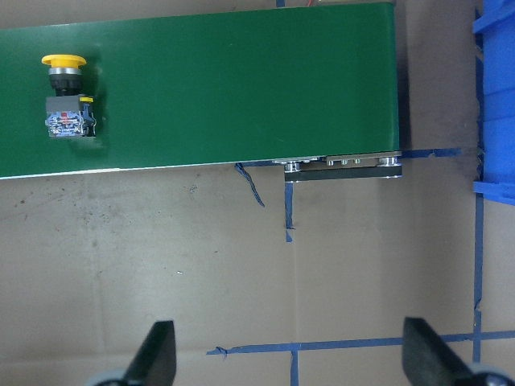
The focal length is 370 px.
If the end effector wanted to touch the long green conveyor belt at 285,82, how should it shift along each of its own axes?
right by 1.4cm, up by 14.5cm, forward by 23.9cm
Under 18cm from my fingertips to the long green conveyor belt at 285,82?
no
